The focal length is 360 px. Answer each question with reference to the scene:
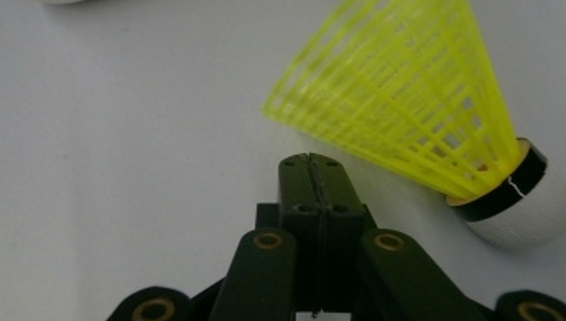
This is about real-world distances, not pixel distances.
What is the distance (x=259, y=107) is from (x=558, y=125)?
0.329ft

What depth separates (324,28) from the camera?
137 mm

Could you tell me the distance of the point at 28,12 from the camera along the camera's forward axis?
0.161 metres

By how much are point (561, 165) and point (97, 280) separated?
0.156 m

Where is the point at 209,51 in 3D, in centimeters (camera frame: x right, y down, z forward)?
(-3.0, -4.4, 14.3)

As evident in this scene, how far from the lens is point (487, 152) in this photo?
10.0 centimetres

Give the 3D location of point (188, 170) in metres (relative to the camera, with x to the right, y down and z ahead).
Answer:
(-0.034, 0.004, 0.129)

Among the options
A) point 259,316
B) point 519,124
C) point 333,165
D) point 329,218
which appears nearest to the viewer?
point 259,316

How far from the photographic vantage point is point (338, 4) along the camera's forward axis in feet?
0.466

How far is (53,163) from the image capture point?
13.5cm

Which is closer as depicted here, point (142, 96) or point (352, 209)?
point (352, 209)

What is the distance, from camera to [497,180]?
0.098 metres

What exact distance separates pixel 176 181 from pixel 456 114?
0.092m

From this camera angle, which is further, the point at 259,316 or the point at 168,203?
the point at 168,203

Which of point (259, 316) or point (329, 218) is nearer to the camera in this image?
point (259, 316)

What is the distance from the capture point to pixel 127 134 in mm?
136

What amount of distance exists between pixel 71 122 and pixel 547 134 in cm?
17.2

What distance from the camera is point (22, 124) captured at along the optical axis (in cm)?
14.3

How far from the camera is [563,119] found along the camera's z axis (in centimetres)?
11.9

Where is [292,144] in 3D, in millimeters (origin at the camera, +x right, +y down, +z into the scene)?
(3, -6, 125)

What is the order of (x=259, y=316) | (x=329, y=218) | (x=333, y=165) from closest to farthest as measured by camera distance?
(x=259, y=316)
(x=329, y=218)
(x=333, y=165)

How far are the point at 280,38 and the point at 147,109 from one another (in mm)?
59
